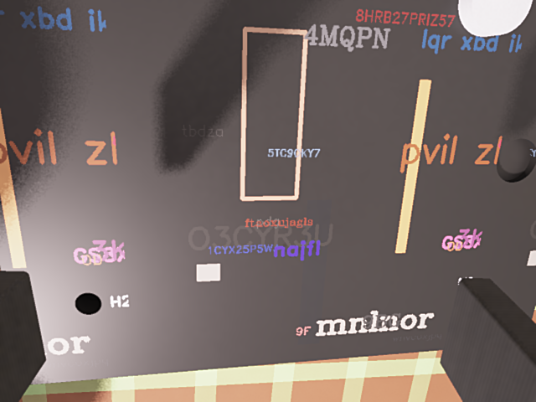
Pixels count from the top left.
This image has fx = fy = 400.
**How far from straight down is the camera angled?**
20 degrees

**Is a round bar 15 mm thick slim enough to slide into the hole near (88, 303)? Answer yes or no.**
no

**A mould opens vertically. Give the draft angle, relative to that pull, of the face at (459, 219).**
90 degrees

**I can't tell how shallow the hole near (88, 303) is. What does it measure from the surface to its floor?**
10 mm

